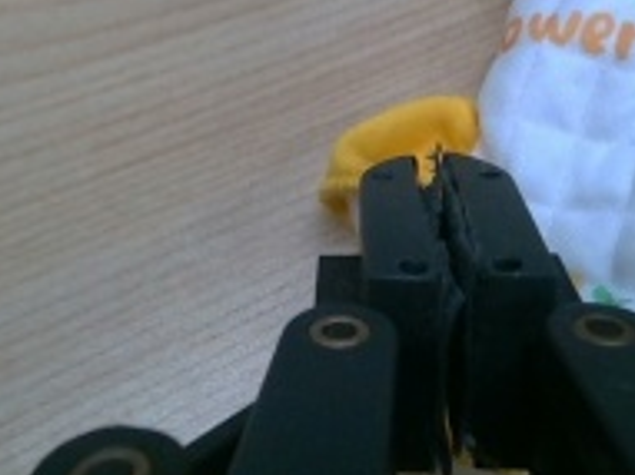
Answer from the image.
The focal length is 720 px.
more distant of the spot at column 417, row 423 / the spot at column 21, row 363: The spot at column 21, row 363.
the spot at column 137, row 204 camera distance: 12.1 cm.
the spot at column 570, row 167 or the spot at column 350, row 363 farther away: The spot at column 570, row 167.
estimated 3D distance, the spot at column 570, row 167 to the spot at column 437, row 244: 3.3 cm.
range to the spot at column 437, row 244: 8.0 cm.
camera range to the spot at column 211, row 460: 6.6 cm.
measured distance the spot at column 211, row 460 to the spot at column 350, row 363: 1.5 cm.
